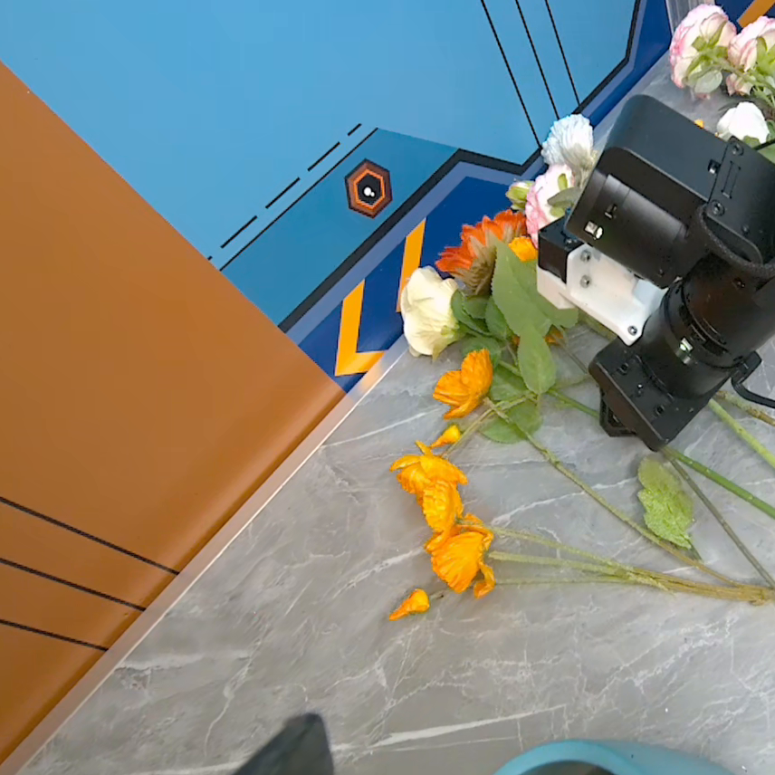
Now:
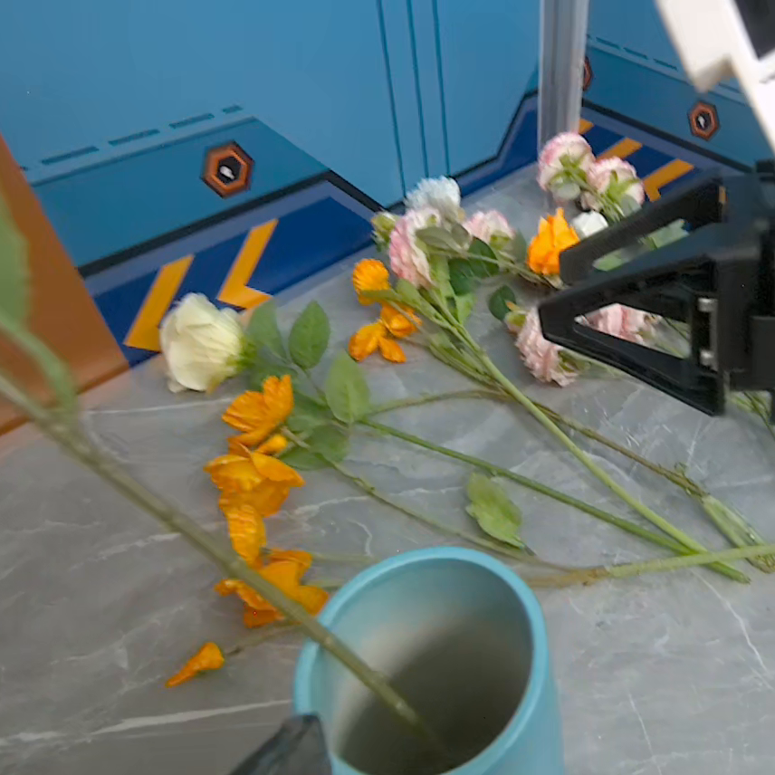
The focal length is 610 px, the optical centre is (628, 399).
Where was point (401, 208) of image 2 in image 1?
[538, 163]
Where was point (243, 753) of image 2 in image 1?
[485, 767]
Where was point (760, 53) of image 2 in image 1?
moved
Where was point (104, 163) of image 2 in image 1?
[267, 226]
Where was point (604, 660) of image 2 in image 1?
out of view
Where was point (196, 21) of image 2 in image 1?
[295, 54]
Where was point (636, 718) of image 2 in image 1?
out of view
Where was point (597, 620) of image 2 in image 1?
out of view
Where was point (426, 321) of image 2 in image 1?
hidden
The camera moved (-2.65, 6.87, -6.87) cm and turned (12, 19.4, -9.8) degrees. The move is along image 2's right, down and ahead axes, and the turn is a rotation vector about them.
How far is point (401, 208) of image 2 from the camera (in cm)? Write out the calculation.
Same point in image 1: (538, 163)
Lens distortion: small, but non-square pixels can throw off triangulation
Depth ≈ 73.2 cm
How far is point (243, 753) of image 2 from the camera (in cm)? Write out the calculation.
Same point in image 1: (485, 767)
Lens distortion: small, but non-square pixels can throw off triangulation
Depth ≈ 34.0 cm
